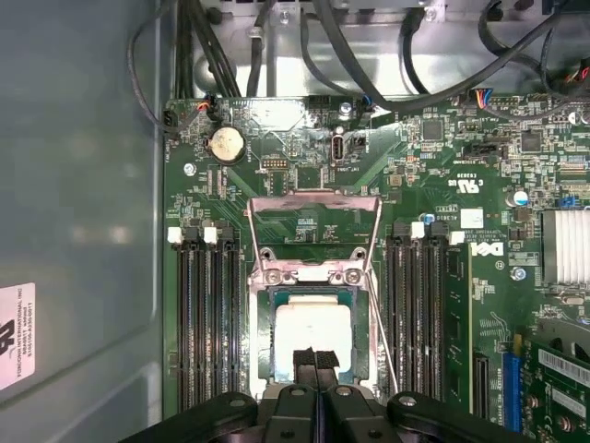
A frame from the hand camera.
[INFO] closest to lens, the point at [112, 88] or the point at [166, 273]: point at [112, 88]
[INFO] the cpu at [313, 330] distance from viewpoint (cm): 20.8
[INFO] range to the point at [197, 337] (cm): 21.8
[INFO] the point at [166, 273] to the point at [112, 88] straight line (cm): 10.7
